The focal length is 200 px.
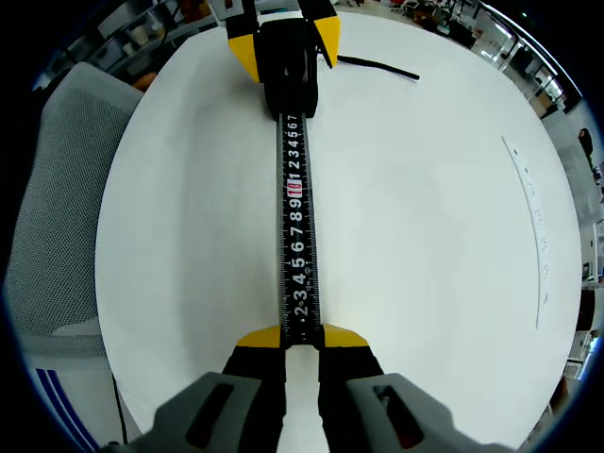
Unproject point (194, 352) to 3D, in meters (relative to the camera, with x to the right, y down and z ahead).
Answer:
(-0.086, 0.094, 0.118)

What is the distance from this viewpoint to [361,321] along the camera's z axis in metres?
0.123

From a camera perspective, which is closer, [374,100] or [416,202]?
[416,202]

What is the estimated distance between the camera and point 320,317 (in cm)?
11.4

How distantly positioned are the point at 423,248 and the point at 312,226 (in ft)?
0.283

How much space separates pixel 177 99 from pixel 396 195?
11.01 inches

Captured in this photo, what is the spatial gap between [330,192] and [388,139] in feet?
0.255

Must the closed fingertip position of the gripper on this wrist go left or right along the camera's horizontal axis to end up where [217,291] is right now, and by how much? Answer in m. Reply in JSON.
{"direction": "left", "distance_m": 0.066}

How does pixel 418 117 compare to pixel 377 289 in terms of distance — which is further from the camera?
pixel 418 117

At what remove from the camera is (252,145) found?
0.499 ft

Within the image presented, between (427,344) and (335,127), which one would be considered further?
(335,127)

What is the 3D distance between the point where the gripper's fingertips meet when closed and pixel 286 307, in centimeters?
2.5

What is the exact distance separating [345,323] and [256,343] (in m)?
0.066

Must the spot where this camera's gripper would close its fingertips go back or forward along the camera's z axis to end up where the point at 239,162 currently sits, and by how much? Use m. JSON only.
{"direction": "forward", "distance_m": 0.024}

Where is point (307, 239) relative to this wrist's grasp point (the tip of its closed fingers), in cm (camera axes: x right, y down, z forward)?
(-0.2, -5.8, 0.1)

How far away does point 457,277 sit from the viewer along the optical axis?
126 mm

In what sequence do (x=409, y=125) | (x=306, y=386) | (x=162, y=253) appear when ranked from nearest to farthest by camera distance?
1. (x=306, y=386)
2. (x=162, y=253)
3. (x=409, y=125)

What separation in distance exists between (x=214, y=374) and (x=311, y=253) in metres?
0.089

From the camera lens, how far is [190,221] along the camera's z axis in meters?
0.140

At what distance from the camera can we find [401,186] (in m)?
0.142

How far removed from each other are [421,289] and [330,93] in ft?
0.644

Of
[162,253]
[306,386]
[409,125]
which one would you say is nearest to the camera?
[306,386]

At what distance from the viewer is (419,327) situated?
119 mm

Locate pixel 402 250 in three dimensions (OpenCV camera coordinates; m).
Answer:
(0.071, 0.013, 0.132)

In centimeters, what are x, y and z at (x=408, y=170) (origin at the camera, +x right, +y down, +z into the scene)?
(8.7, -5.2, 14.5)

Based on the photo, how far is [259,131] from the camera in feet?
0.510

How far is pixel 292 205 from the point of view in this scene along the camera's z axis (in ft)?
0.428
